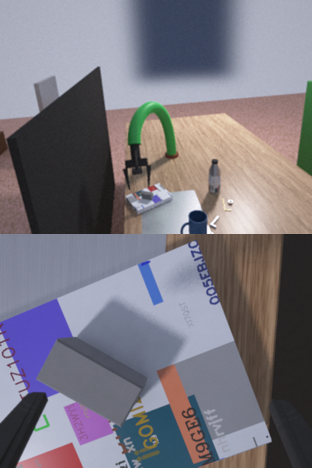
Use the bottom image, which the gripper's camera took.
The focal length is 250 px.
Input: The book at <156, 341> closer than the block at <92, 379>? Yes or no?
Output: no
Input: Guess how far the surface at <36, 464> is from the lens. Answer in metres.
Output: around 0.16 m
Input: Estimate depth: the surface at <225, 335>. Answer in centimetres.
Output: around 15 cm
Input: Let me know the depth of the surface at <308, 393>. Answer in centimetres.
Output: around 44 cm
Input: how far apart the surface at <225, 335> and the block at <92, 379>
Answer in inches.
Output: around 3 in
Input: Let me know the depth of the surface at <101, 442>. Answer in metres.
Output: around 0.16 m
